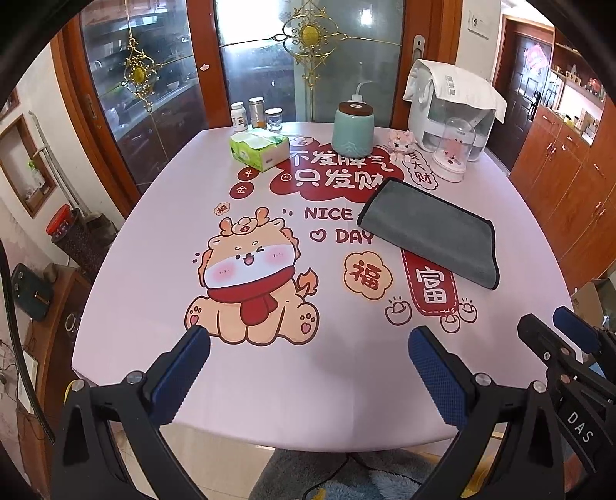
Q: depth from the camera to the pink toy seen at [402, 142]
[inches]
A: 21.1 inches
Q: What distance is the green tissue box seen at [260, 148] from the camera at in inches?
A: 19.7 inches
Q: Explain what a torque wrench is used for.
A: A torque wrench is used to tighten a bolt or nut to a specific torque.
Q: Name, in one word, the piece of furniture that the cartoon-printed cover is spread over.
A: Table
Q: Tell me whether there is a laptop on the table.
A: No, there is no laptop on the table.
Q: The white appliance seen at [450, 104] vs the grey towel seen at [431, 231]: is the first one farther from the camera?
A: Yes
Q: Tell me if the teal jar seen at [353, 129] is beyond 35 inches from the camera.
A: No
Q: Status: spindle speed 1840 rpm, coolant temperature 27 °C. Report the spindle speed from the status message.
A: 1840 rpm
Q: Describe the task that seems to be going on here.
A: A two-fingered gripper seems about to handle or fold the grey cloth lying on the table.
